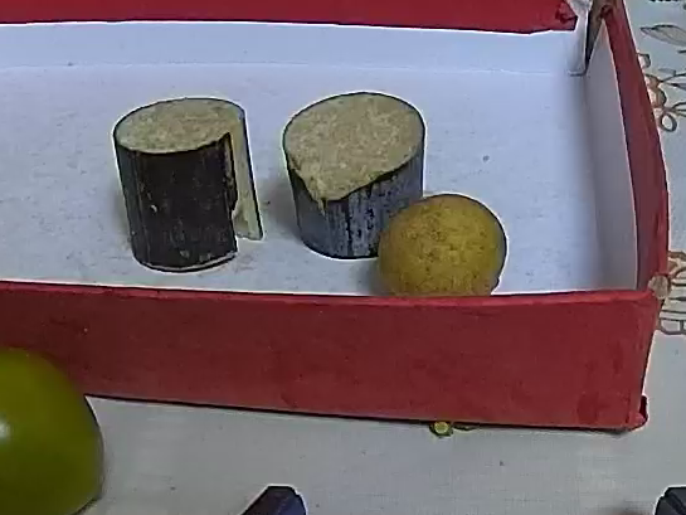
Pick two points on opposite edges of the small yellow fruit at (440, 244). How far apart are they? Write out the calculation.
Real size ≈ 2.8 cm
Edge pixels: (379, 244), (505, 244)
Apparent size = 505 - 379 = 126 px
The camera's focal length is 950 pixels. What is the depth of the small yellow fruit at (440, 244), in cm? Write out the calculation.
Distance from the camera = focal length · real size / apparent size = 950 · 2.8 / 126 = 21.1 cm
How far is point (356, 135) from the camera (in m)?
0.23
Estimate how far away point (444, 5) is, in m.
0.33
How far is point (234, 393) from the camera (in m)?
0.18
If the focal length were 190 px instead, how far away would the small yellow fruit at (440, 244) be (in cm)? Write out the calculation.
Distance from the camera = focal length · real size / apparent size = 190 · 2.8 / 126 = 4.2 cm
